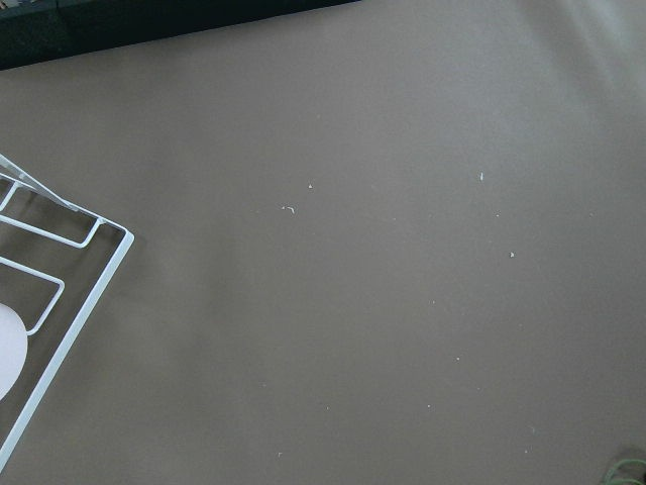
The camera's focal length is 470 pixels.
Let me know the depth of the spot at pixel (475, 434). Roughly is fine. 34 cm.
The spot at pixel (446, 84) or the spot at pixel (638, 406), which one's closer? The spot at pixel (638, 406).
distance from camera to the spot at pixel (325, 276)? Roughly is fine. 37 cm.
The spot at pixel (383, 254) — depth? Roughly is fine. 38 cm.
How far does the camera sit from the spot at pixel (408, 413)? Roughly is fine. 34 cm.
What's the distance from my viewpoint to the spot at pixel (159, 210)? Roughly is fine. 38 cm.
